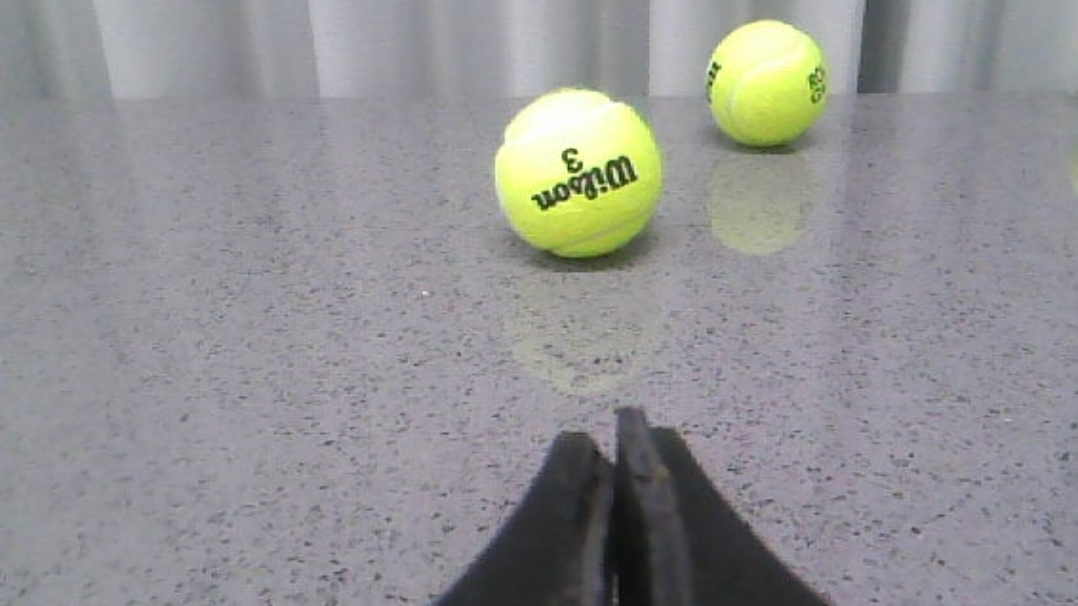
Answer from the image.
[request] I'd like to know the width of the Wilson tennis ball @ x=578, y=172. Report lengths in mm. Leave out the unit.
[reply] 69
